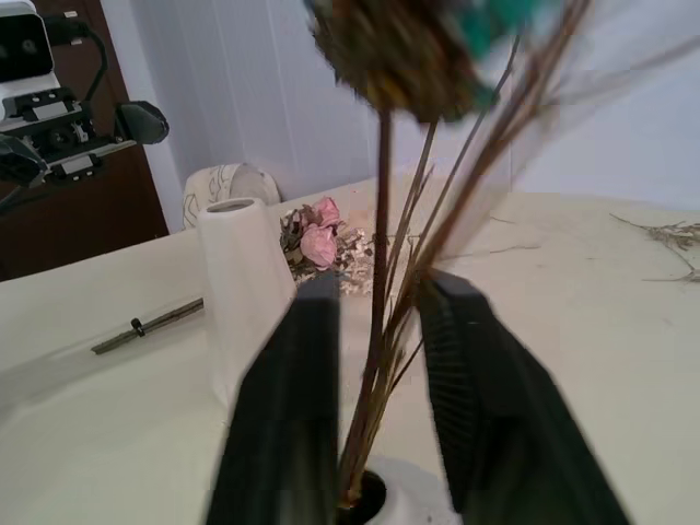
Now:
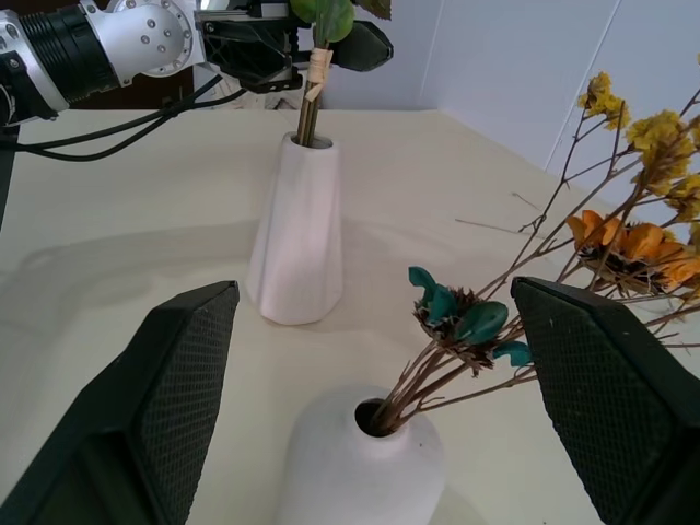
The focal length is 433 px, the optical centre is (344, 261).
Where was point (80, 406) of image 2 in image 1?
on the gripper
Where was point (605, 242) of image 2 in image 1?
moved
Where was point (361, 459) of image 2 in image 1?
out of view
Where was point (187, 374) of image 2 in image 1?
on the gripper
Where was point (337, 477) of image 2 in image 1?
out of view
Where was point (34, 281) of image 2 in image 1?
out of view
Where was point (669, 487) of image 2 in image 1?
on the gripper
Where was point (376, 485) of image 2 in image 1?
out of view
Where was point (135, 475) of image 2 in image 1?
on the gripper
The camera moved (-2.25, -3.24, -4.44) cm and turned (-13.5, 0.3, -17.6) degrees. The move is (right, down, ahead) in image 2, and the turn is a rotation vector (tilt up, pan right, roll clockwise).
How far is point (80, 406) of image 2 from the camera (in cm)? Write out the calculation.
Same point in image 1: it moves with the camera, so can't triangulate
Estimated depth ≈ 6.0 cm
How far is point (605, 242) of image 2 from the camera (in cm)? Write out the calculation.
Same point in image 1: it moved, so can't triangulate
Estimated depth ≈ 14.1 cm
